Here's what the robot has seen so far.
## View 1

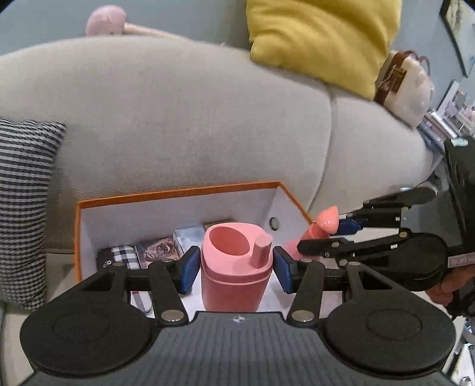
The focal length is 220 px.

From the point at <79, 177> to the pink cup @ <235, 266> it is 230 millimeters.
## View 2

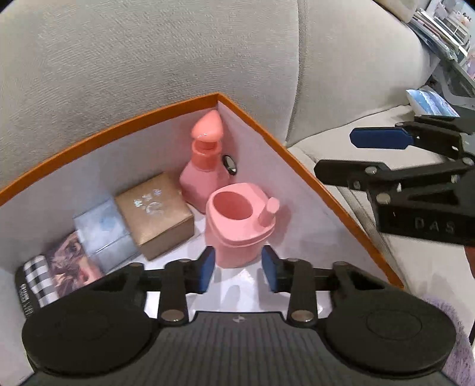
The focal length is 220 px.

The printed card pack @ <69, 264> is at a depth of 164 millimeters.
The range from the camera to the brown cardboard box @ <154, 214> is 189 millimeters.
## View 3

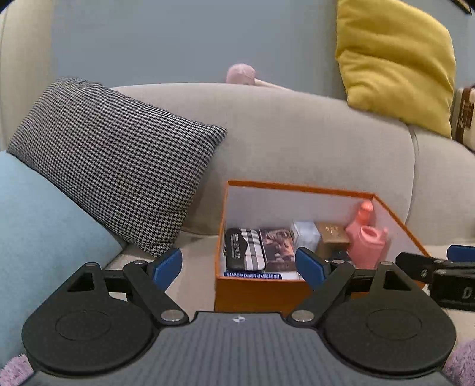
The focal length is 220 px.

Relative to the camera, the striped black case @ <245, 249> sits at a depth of 343 millimeters.
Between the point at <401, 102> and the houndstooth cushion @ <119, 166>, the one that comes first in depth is the houndstooth cushion @ <119, 166>.
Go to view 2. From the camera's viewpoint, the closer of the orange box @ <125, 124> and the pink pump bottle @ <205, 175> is the orange box.
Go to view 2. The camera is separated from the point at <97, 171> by 157 millimeters.
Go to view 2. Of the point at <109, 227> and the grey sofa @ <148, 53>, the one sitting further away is the point at <109, 227>.
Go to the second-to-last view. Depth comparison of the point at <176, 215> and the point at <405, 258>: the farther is the point at <405, 258>.
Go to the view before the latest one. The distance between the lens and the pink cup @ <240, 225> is 163 millimeters.
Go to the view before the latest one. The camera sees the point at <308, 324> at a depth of 54 millimeters.
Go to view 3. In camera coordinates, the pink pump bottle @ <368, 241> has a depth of 309 millimeters.
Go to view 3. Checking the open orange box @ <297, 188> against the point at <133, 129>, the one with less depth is the point at <133, 129>.
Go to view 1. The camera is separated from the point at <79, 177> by 226 millimeters.
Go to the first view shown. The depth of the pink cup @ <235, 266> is 122 millimeters.
